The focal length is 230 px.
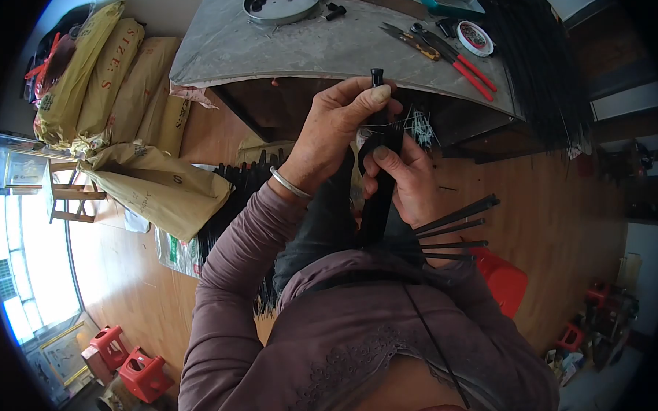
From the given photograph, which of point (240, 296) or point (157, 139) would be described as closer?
point (240, 296)

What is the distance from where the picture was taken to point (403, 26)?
11.91 inches

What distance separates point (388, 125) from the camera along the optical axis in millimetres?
235

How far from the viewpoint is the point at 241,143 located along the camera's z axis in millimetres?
1064

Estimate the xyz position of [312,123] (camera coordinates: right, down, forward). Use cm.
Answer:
(-1.7, -8.2, 21.5)

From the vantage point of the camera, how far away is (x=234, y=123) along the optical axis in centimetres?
109.2

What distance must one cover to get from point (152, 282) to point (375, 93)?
5.650 ft

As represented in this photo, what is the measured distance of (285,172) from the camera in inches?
8.92

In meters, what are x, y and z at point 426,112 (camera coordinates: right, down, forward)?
(0.531, -0.509, 1.072)

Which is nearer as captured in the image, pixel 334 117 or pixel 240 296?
pixel 334 117

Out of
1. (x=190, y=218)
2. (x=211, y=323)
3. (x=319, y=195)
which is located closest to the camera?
(x=211, y=323)

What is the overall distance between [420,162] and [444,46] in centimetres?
26.7

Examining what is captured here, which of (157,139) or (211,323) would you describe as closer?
(211,323)

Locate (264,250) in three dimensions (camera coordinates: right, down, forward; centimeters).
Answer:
(-7.5, 5.1, 24.9)

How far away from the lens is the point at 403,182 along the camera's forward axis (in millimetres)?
242

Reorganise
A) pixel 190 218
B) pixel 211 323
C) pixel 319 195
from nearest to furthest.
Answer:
pixel 211 323 → pixel 319 195 → pixel 190 218

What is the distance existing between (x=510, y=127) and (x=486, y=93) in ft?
1.16

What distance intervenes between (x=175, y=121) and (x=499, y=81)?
1.39 metres

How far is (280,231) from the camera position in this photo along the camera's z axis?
24.7 cm

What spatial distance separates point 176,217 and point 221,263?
777 mm

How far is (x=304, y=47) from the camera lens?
0.30 metres

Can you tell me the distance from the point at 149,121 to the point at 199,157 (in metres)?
0.38

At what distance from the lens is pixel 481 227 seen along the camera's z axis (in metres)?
1.15
